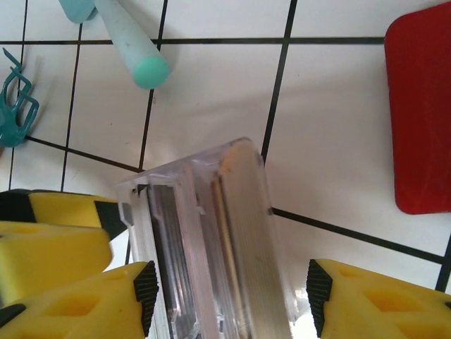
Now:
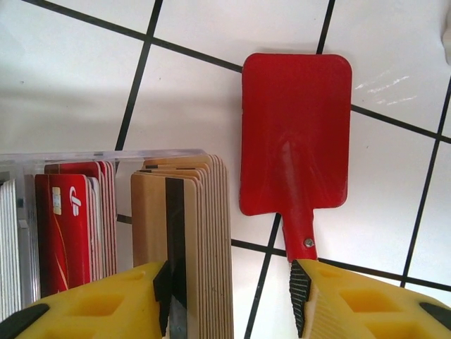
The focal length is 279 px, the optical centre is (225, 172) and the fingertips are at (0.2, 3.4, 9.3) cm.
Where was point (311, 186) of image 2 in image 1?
out of view
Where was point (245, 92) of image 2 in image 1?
[390, 65]
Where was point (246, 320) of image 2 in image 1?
out of view
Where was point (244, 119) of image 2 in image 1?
[392, 96]
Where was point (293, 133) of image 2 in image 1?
out of view
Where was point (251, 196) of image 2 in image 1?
[411, 190]
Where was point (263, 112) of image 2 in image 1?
[419, 83]
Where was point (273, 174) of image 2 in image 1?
[442, 161]
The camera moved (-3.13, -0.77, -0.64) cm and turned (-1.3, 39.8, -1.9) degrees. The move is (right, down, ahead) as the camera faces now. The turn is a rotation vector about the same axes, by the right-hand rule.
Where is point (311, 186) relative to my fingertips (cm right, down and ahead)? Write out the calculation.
In image 1: out of view, so can't triangulate
Depth by eye: about 16.6 cm
Right of the camera = (x - centre x) * depth / focal length = (311 - 225) * 16.6 / 279 = 5.1 cm
Down from the camera = (y - centre y) * depth / focal length = (186 - 172) * 16.6 / 279 = 0.8 cm
Offset = (right, down, depth) - fingertips = (5.1, 0.8, 16.6) - (0.2, 3.4, 9.3) = (4.9, -2.6, 7.3) cm
Between the fingers? no
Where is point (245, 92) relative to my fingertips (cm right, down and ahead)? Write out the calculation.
In image 1: (390, 65)
Lens distortion: small
Without the rotation = (390, 65) rotated by (1.3, -39.8, 1.9) degrees = (183, 74)
Shift in x = 183 - 245 = -62 px
Pixels from centre = 183 - 225 = -42 px
Depth = (focal length * move right - pixels from centre * move ahead) / shift = (279 * (-3.13) - (-42) * (-0.64)) / (-62) = (-873.27 - 26.88) / (-62) = -900.15 / (-62) = 14.5 cm
Right of the camera = (x - centre x) * depth / focal length = (245 - 225) * 14.5 / 279 = 1.0 cm
Down from the camera = (y - centre y) * depth / focal length = (92 - 172) * 14.5 / 279 = -4.2 cm
Offset = (right, down, depth) - fingertips = (1.0, -4.2, 14.5) - (0.2, 3.4, 9.3) = (0.8, -7.6, 5.2) cm
Between the fingers? no
